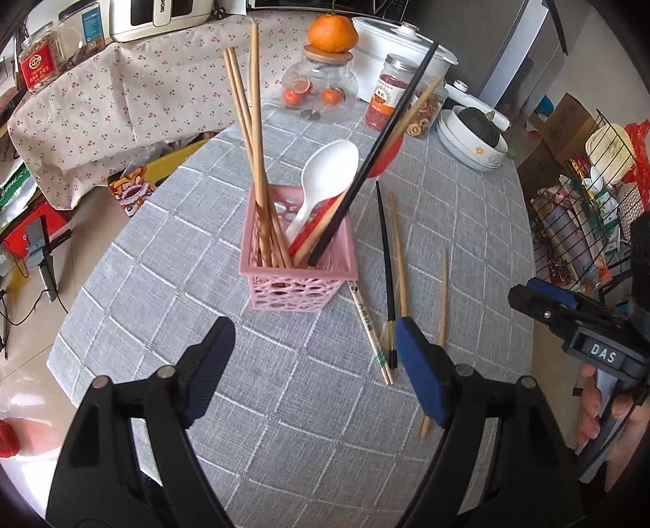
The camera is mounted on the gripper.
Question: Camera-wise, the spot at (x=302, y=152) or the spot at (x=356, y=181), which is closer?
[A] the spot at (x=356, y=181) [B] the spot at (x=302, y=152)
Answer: A

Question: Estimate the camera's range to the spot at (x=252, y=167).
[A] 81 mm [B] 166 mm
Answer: B

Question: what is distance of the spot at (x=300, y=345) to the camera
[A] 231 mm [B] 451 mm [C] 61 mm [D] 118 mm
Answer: A

